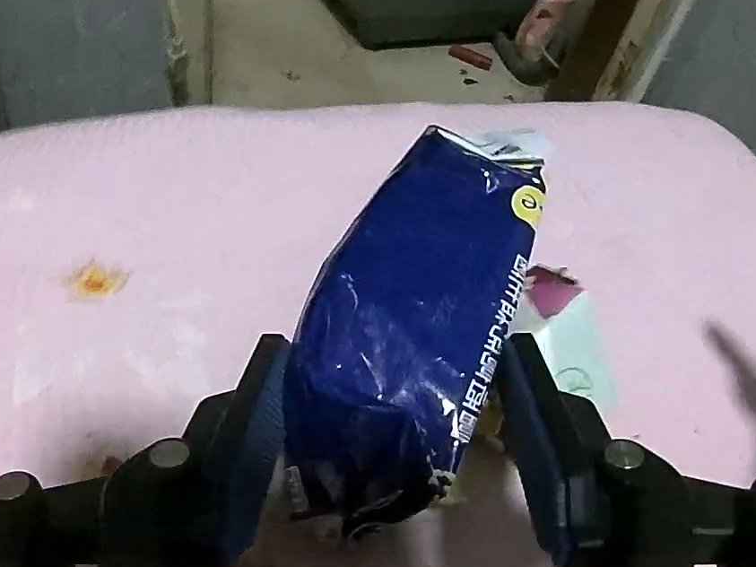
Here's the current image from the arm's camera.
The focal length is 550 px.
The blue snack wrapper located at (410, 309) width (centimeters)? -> 4.2 centimeters
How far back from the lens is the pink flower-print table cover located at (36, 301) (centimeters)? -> 12.0 centimeters
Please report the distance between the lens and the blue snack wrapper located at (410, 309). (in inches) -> 4.5 inches
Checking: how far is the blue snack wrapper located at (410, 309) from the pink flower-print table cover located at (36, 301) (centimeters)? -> 9.6 centimeters
